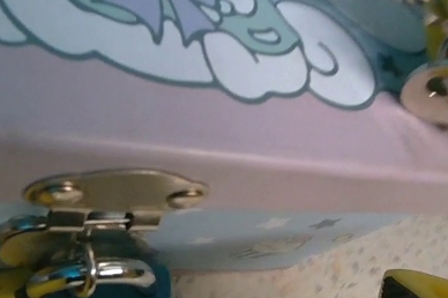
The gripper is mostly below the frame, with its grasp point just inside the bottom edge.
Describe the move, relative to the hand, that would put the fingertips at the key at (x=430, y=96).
right 0.035 meters, up 0.044 meters, forward 0.002 meters

